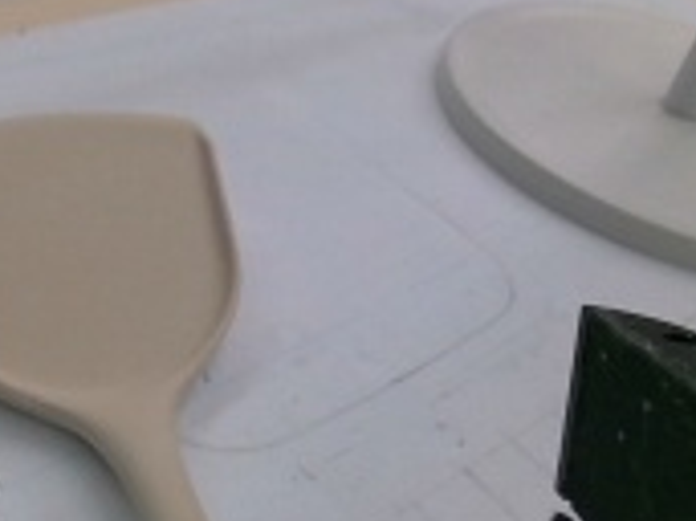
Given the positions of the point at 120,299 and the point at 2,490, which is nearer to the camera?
the point at 2,490

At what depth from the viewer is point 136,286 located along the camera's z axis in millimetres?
238

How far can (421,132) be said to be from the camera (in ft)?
1.264

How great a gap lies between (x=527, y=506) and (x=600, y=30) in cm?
31.3

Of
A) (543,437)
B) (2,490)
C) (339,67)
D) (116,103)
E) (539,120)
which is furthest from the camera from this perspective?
(339,67)

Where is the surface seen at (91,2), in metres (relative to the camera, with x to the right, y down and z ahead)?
(-0.124, -0.126, 0.420)

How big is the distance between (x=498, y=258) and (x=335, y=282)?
6.6 cm

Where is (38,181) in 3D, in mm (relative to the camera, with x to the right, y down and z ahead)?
(-89, -23, 245)

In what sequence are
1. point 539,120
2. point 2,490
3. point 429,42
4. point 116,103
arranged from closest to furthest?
point 2,490, point 116,103, point 539,120, point 429,42

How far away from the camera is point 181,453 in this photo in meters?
0.212

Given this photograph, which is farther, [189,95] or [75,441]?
[189,95]

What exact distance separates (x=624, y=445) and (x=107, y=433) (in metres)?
0.139

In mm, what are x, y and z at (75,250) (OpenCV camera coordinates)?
(-76, -3, 236)

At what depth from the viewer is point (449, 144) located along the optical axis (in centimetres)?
38.2

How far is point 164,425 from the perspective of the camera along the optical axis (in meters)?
0.213

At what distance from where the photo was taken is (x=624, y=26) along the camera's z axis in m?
0.489

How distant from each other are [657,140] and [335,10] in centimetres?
17.7

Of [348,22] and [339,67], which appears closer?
[339,67]

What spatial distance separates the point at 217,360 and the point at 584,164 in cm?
18.0

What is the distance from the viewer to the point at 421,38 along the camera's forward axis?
46.9cm

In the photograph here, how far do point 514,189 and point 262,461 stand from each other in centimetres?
18.2

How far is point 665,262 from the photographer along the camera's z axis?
34.4cm

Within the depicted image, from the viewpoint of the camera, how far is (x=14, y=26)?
1.256ft
